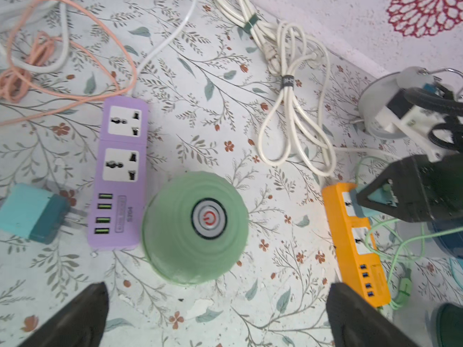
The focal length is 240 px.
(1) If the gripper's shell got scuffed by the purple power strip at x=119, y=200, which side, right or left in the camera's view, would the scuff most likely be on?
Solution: left
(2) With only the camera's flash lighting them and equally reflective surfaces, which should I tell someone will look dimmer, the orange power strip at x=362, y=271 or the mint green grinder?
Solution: the orange power strip
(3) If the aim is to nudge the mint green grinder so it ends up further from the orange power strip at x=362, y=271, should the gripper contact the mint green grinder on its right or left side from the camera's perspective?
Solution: right
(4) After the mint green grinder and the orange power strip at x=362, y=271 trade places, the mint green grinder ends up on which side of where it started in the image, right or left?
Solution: right
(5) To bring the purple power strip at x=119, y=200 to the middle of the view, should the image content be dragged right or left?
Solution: right
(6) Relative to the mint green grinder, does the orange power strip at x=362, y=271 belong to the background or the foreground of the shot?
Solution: the background
